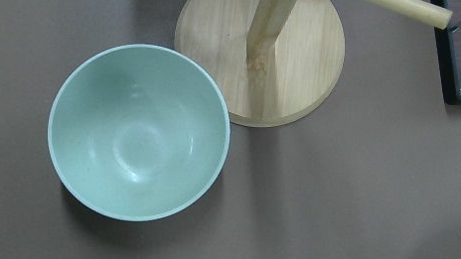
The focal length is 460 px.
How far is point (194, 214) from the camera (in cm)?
38.5
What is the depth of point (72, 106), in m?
0.35
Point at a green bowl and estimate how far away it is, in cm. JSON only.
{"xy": [138, 136], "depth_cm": 38.8}
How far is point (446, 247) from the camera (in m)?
0.38
